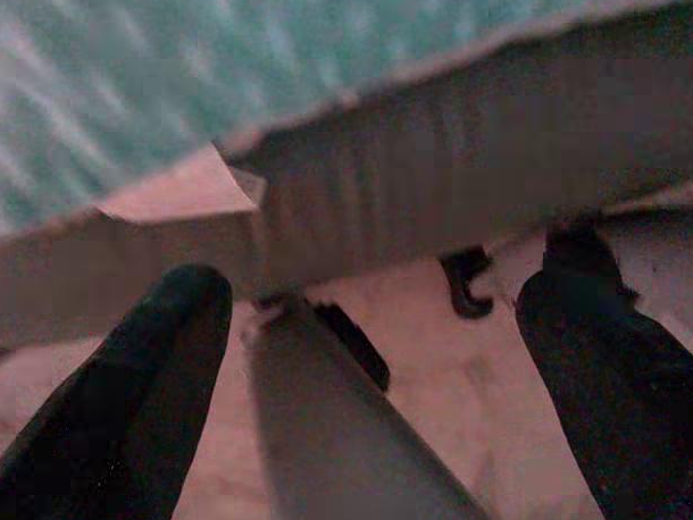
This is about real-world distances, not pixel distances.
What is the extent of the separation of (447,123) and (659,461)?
0.532 ft

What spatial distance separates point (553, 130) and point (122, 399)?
0.211m

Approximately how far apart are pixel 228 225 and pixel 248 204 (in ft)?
0.092

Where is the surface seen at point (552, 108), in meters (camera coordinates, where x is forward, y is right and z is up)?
(0.204, 0.093, 0.068)

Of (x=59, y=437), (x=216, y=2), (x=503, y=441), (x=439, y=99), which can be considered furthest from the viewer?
(x=503, y=441)

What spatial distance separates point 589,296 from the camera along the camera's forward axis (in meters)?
0.084

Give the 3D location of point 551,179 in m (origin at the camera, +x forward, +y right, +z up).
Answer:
(0.229, 0.103, 0.040)

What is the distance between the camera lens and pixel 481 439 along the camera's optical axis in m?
0.824

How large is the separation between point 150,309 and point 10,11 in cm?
8.8

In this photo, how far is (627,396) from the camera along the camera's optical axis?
0.065 metres

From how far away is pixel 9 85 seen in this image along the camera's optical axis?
0.395ft

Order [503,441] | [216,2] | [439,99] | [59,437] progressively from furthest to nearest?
[503,441] → [439,99] → [216,2] → [59,437]

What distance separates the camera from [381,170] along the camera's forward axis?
209 mm

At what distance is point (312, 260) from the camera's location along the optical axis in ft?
0.771

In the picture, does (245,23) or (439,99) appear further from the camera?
(439,99)

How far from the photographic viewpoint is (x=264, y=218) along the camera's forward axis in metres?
0.212

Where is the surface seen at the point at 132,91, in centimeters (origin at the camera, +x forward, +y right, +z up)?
(12.8, -6.1, 4.8)

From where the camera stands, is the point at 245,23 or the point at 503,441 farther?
the point at 503,441

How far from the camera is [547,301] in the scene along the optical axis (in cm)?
9.1

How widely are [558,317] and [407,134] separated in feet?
0.432

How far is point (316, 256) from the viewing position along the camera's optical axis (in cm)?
23.3
